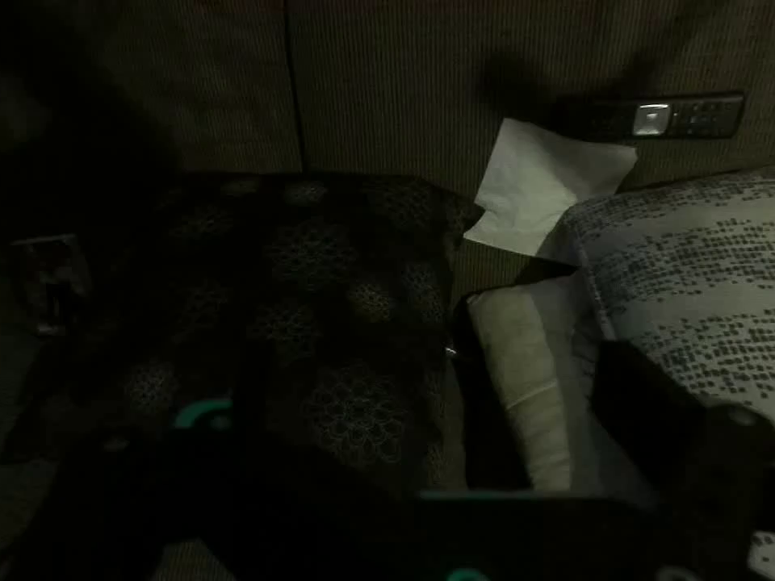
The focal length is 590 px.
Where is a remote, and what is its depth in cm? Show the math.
Location: (688, 116)
Endpoints: (639, 98), (640, 139)
Span in pixels = sqrt((640 - 639)^2 + (139 - 98)^2) = 41 px
Actual span ≈ 4.6 cm
Distance from the camera = focal length * actual span / span in pixels = 590 * 4.6 / 41 = 66.2 cm
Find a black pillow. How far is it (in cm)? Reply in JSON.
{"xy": [312, 257], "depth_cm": 62.6}
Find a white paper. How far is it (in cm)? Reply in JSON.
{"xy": [534, 189], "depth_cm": 73.1}
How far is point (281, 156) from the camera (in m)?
0.79
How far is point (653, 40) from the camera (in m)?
0.64
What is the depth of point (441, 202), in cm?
72.8
